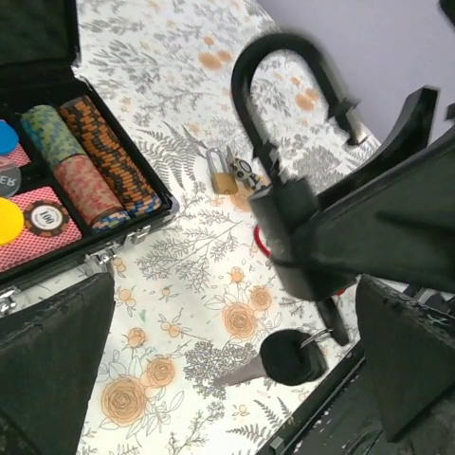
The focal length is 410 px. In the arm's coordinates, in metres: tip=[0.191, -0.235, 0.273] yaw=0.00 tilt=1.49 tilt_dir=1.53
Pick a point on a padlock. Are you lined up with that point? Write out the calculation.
Padlock: at (286, 223)
Where the gripper would land if it went straight down: (98, 413)
Offset right in the picture ≈ 0.017 m
Offset up in the picture ≈ 0.022 m
Picture right, in the arm's axes = (cos(yaw), sin(yaw)) = (cos(0.00), sin(0.00)) = (1.000, 0.000)
Picture up, in the arm's axes = (-sin(yaw), cos(yaw)) = (0.000, 1.000)
Move = offset right × picture right + offset up × picture up = 0.017 × (1.000, 0.000) + 0.022 × (0.000, 1.000) = (0.017, 0.022) m
Target = tip + move = (0.191, -0.235) + (0.017, 0.022) = (0.208, -0.213) m
Distance to move = √(0.017² + 0.022²) = 0.028 m
Lined up (within 0.02 m)? 0.028 ≥ 0.02, so no
